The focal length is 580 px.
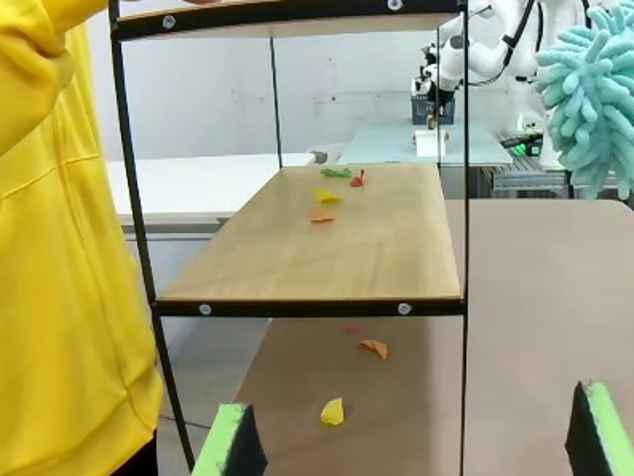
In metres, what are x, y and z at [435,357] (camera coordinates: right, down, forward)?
(0.120, 0.122, 0.571)

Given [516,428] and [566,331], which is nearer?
[516,428]

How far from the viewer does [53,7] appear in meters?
0.337

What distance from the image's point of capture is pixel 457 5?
28.2 centimetres

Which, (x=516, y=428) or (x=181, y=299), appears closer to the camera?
(x=181, y=299)

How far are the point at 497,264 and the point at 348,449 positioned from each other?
43.7cm

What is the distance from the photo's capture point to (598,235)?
869 mm

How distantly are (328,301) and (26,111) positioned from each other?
0.790 ft

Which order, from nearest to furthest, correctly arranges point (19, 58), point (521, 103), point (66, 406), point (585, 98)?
point (585, 98), point (19, 58), point (66, 406), point (521, 103)

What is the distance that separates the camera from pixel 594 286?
686mm

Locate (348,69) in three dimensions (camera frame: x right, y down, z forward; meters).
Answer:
(0.188, -1.070, 3.547)

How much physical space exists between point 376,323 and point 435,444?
22.6 cm

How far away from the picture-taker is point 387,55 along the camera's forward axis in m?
3.487

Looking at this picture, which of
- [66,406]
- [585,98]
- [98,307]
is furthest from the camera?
[98,307]

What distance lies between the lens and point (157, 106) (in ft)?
7.583

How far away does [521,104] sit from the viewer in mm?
2660

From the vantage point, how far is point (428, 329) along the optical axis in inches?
24.83

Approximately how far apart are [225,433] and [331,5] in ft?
0.796

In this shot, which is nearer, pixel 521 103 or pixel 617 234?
pixel 617 234

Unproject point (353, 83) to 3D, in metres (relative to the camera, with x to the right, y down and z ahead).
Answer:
(0.220, -0.982, 3.571)

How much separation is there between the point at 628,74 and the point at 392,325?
42.2 cm

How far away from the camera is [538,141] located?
2.301m

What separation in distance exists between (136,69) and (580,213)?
5.798 ft
